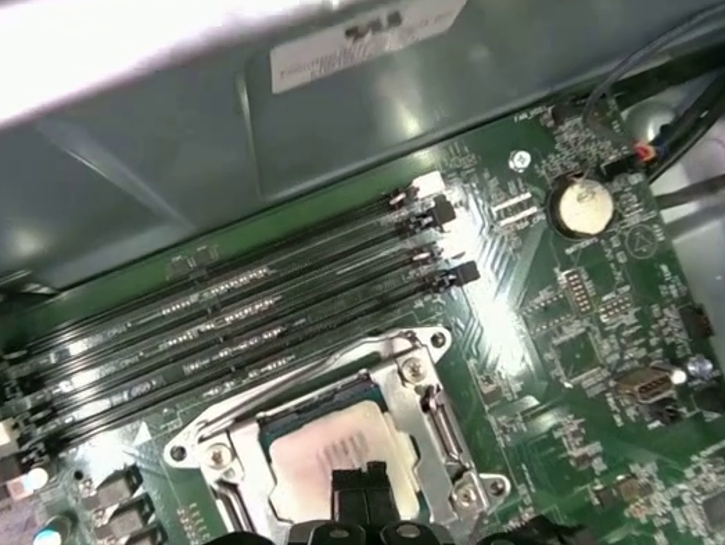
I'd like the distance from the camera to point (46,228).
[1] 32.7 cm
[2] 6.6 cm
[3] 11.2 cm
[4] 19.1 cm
3

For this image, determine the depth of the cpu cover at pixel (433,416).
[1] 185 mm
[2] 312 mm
1

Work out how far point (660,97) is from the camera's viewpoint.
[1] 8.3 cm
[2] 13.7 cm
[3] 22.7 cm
3

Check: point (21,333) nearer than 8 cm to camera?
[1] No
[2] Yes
1

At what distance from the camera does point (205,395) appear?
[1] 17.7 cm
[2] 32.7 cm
1

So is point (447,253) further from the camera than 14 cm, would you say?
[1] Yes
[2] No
1

